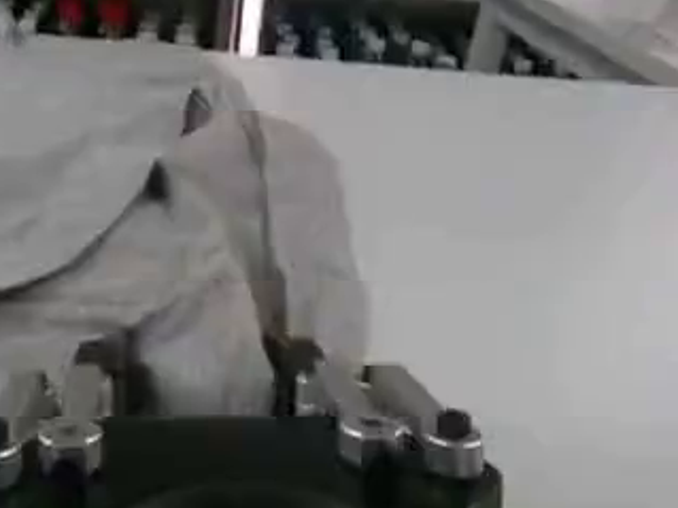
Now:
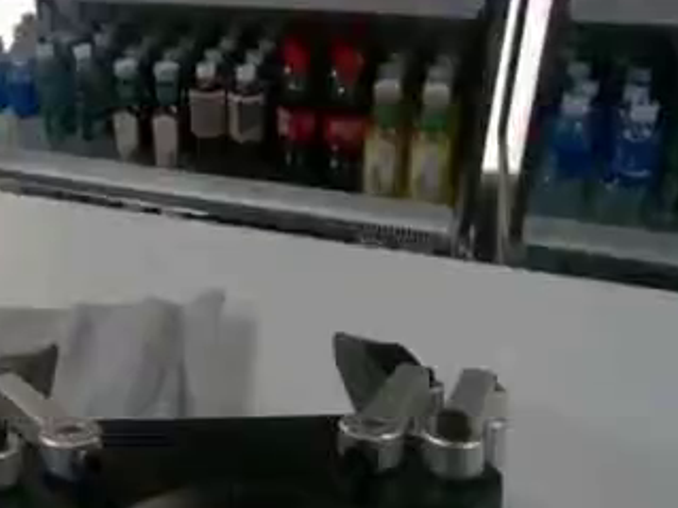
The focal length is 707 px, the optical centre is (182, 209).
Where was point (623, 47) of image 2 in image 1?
[313, 12]
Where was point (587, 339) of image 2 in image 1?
[315, 79]
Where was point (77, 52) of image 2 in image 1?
out of view
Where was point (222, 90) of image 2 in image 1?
hidden
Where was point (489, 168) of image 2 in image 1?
hidden
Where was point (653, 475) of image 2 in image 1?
[350, 114]
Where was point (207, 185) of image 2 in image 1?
out of view
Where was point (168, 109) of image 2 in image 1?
out of view
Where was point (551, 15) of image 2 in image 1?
out of view
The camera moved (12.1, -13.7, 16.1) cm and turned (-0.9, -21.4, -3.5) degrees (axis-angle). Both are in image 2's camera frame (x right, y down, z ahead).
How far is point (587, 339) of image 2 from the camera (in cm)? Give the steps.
Same point in image 1: (315, 79)
Lens distortion: small
With the camera's turn undone = (315, 79) rotated by (0.9, 21.4, 3.5) degrees = (636, 64)
Shift in y = 64 - 339 = -275 px
Pixels from centre = 64 - 209 = -145 px
Depth = (focal length * move down - pixels from centre * move ahead) / shift = (707 * (-13.7) - (-145) * 16.1) / (-275) = (-9685.9 - (-2334.5)) / (-275) = -7351.4 / (-275) = 26.7 cm
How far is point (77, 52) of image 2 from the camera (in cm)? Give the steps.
Same point in image 1: out of view, so can't triangulate
Estimated depth ≈ 120.7 cm
